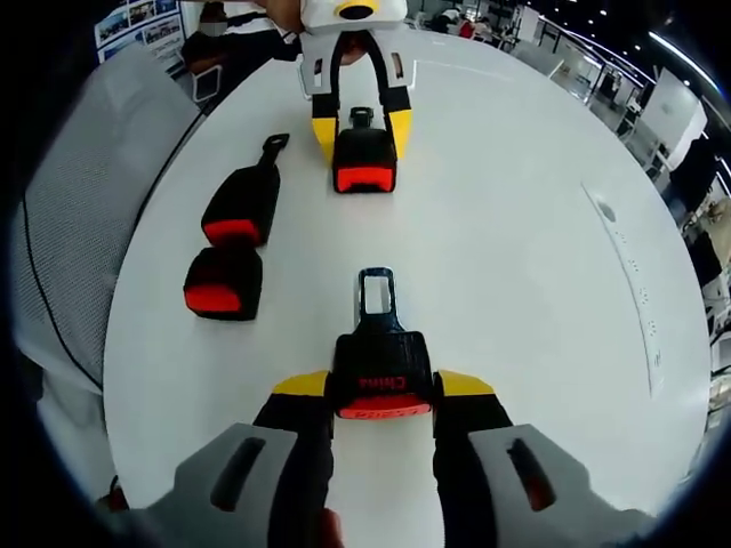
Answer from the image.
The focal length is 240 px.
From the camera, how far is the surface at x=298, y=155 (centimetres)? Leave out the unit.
21.9
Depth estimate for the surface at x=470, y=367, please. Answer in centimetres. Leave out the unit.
13.4
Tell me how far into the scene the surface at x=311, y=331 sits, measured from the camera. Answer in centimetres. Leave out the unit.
14.1
